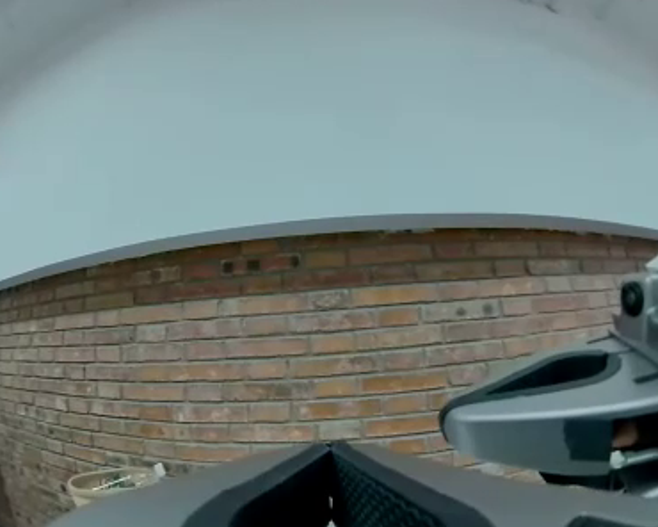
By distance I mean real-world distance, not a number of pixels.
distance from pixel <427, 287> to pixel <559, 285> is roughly forty-six centimetres
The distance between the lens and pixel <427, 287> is seventy-one centimetres.
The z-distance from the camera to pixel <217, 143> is sixty-nine centimetres.
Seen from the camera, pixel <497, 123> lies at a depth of sixty-eight centimetres.
